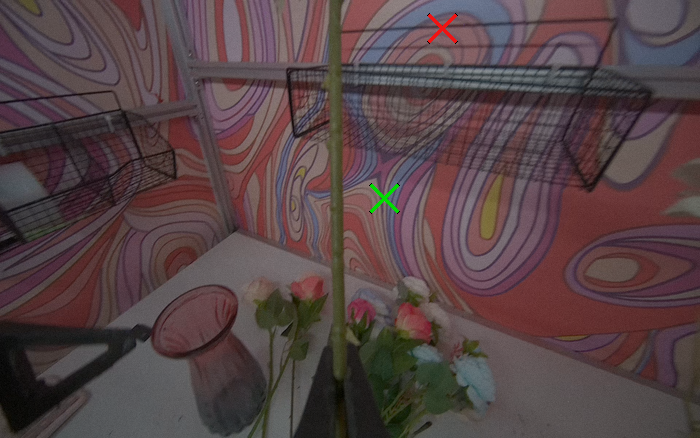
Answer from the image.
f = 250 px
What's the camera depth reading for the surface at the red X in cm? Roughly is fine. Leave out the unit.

39

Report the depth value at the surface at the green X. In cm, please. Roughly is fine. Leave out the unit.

57

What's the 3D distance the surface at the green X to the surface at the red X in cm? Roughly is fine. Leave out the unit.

30

